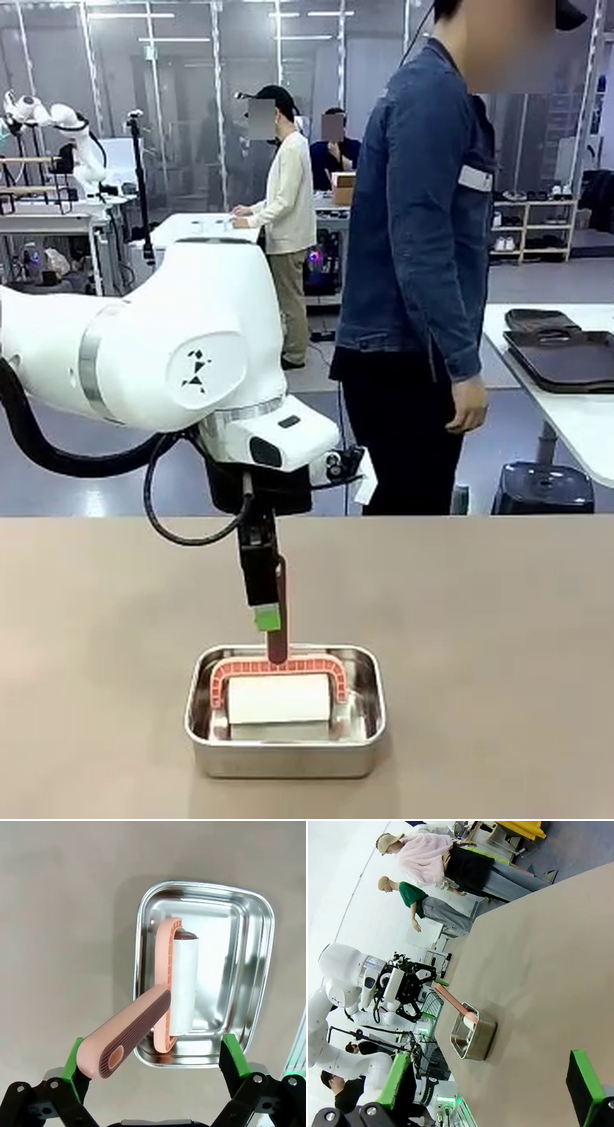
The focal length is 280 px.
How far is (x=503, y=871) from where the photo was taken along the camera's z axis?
2152 mm

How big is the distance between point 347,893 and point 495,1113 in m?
4.971

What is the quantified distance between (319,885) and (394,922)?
1656 mm

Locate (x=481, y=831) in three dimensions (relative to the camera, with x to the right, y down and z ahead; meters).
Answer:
(0.236, -2.011, 3.565)

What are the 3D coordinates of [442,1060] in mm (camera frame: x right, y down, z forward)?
(-176, 760, 2368)

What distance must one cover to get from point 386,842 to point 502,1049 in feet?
6.616

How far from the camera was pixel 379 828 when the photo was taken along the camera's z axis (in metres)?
4.685

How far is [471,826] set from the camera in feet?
11.230

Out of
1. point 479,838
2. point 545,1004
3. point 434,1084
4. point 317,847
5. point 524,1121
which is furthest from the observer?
point 317,847

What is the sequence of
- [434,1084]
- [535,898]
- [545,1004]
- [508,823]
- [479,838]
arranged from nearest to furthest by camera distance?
[545,1004] → [535,898] → [434,1084] → [508,823] → [479,838]

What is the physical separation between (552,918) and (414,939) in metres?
4.489

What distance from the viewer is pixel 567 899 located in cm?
54.9

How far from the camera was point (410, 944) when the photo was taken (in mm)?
4921

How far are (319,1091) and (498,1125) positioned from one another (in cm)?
439.1

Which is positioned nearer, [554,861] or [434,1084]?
[434,1084]

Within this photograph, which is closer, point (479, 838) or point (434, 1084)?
point (434, 1084)

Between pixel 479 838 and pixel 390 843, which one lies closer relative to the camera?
pixel 390 843

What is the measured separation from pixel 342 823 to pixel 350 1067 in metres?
5.187

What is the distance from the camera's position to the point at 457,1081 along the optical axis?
783 millimetres

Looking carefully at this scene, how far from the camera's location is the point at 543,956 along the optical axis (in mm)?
565

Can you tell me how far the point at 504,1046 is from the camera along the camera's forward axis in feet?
1.939

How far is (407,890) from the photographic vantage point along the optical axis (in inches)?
113.58

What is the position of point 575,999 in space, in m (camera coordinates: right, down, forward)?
(0.182, 0.040, 0.417)
